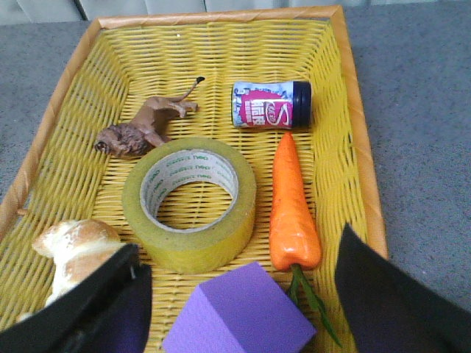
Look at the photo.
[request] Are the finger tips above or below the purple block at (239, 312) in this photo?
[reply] above
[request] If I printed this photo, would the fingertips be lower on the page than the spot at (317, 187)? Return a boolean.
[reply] true
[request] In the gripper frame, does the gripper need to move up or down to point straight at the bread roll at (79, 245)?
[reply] down
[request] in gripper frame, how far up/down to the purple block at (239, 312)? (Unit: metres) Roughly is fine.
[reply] down by 0.08m
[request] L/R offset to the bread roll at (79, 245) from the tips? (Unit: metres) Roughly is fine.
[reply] left by 0.12m
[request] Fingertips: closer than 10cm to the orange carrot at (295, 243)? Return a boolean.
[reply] false
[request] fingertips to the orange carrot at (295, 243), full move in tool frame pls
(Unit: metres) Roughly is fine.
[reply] right by 0.04m; down by 0.08m; forward by 0.14m
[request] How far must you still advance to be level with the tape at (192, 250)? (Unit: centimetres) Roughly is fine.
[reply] 13cm
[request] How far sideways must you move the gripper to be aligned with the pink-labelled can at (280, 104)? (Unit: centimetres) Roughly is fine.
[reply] right by 4cm
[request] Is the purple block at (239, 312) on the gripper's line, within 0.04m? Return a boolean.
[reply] false
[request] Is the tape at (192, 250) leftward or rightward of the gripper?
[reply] left
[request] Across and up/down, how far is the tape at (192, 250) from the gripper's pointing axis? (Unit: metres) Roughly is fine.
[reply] left by 0.03m; down by 0.08m
